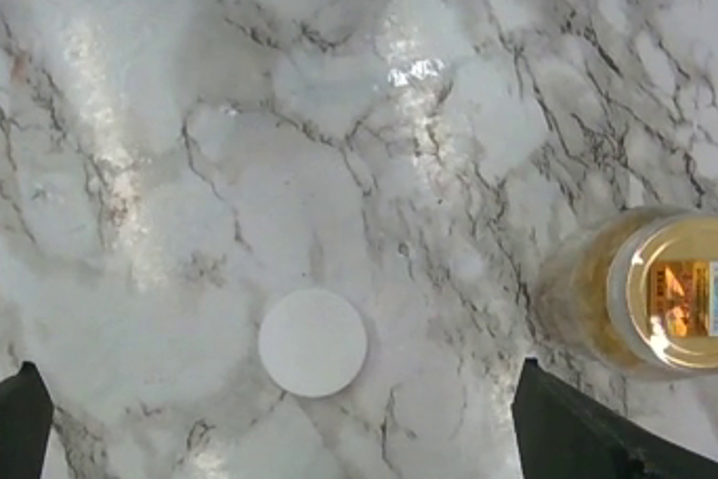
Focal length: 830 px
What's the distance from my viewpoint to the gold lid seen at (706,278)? Roughly 19.6 cm
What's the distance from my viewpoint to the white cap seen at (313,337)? Roughly 29.1 cm
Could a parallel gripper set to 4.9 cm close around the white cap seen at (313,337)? Yes
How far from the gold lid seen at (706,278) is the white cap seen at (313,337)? Roughly 13.4 cm
